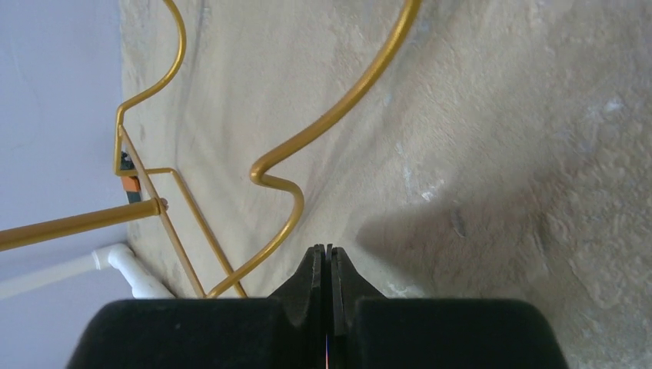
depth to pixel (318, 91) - 15 cm
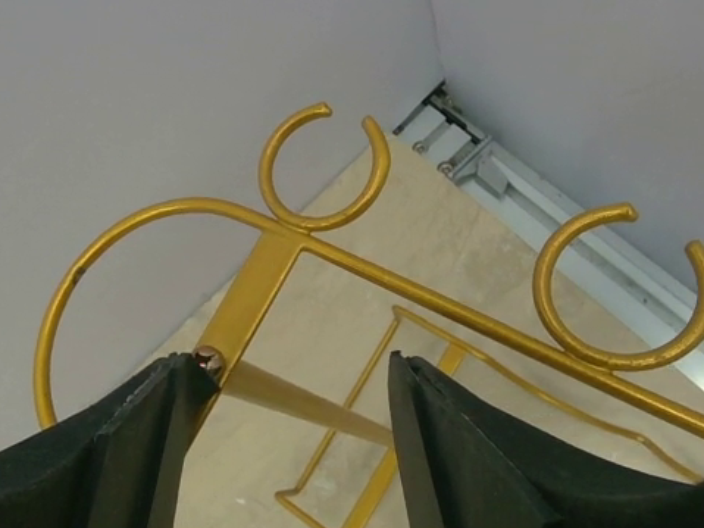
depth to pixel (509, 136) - 53 cm
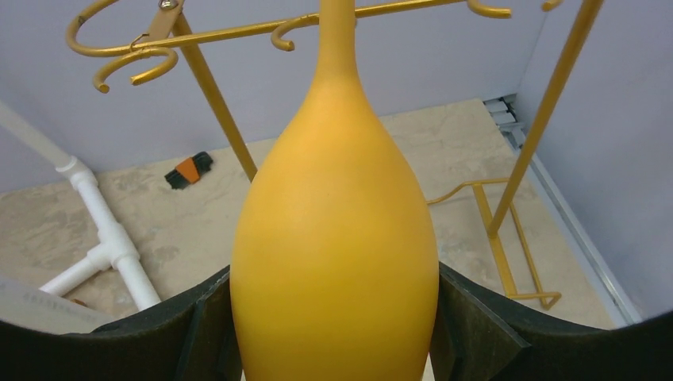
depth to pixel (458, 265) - 42 cm
